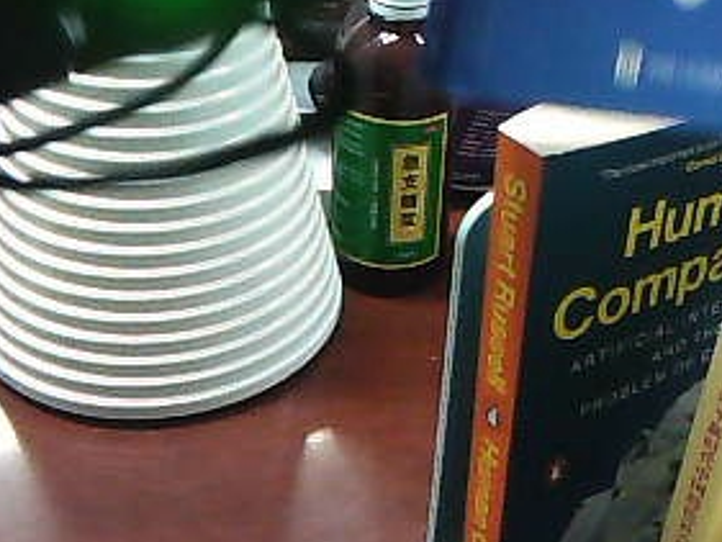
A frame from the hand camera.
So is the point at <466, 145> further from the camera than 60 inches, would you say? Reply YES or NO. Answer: NO
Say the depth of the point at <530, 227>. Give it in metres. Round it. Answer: 0.30 metres
